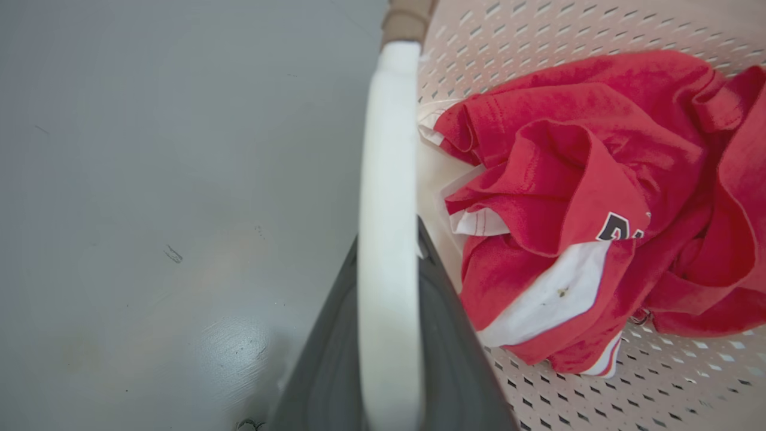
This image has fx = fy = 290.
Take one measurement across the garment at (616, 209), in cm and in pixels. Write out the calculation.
True size: about 14.1 cm
Edges: (590, 58), (635, 312)
Size in the image = sqrt((635 - 590)^2 + (312 - 58)^2) = 258 px
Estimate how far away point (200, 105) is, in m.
0.193
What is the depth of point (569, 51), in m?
0.148
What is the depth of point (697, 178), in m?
0.142
